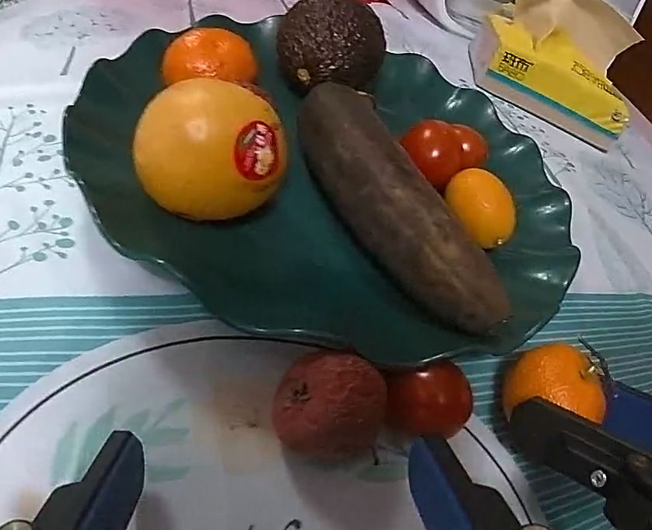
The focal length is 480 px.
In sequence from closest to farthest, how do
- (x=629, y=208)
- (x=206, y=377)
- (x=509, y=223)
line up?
(x=206, y=377) → (x=509, y=223) → (x=629, y=208)

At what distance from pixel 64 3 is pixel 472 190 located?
0.345 meters

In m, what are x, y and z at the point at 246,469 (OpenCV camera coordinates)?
(-0.022, 0.059, 0.127)

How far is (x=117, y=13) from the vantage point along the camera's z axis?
0.306 m

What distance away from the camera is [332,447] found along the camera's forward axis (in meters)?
0.121

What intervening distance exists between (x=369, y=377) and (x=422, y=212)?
64 millimetres

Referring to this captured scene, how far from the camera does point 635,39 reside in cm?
33.0

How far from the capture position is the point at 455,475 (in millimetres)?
93

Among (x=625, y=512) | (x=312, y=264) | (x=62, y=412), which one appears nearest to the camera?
(x=625, y=512)

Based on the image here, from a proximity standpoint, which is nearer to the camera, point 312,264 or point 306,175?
point 312,264

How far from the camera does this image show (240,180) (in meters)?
0.155

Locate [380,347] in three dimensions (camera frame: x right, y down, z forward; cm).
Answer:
(1.7, 2.4, 14.1)

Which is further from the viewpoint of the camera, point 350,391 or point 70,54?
point 70,54

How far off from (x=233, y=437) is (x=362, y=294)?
0.069 meters

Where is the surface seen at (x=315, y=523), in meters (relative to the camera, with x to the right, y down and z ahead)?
(-0.002, 0.073, 0.122)

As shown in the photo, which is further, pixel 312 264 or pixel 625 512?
pixel 312 264

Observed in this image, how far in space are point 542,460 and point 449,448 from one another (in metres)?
0.051

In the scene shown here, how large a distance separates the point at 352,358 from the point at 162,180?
0.085 metres

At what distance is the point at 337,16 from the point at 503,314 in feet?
0.573

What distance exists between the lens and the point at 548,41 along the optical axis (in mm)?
337

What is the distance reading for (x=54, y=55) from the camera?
0.248 meters

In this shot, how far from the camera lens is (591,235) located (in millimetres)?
270

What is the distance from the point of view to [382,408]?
0.126 m
